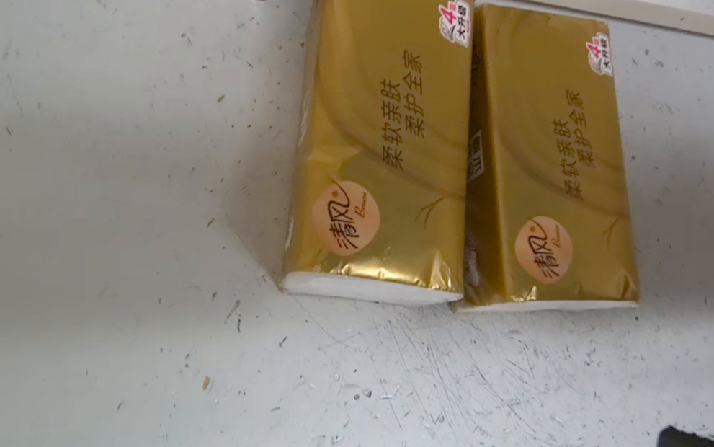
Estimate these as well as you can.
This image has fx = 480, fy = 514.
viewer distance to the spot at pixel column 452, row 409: 285 mm.
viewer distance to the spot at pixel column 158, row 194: 266 mm.
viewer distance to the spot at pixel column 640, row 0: 306 mm.
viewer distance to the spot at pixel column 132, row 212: 261 mm.
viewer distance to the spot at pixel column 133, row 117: 271 mm.
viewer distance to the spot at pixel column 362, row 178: 219 mm.
